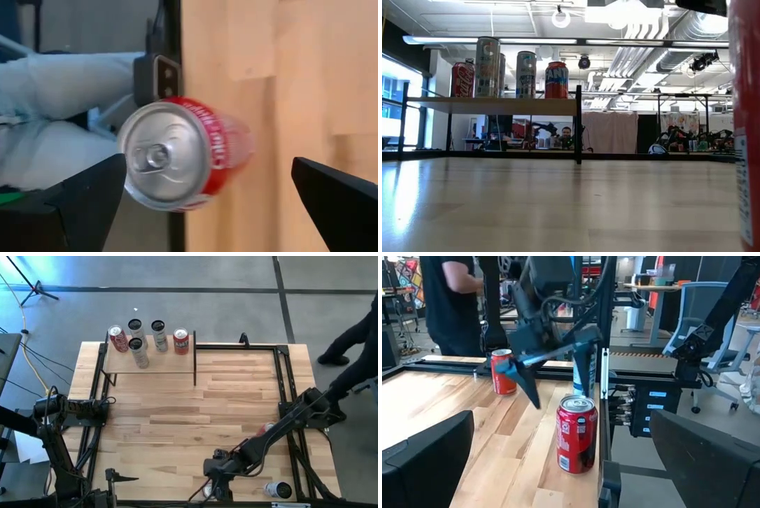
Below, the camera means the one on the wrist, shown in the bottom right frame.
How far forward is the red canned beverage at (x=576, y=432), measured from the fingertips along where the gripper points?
roughly 0.210 m
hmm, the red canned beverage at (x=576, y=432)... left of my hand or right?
right
